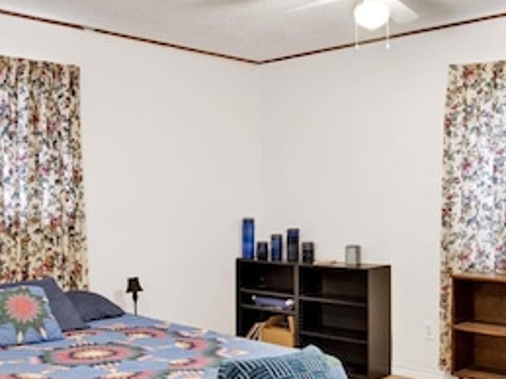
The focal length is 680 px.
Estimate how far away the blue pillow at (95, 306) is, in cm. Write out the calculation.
Opposite edges: (65, 293), (126, 313)
Physical span ≈ 42.2 cm
Span in the image = √((126 − 65)² + (313 − 293)²) = 64 px
Depth = focal length × physical span ÷ span in the image = 680 × 42.2 ÷ 64 = 448.4 cm
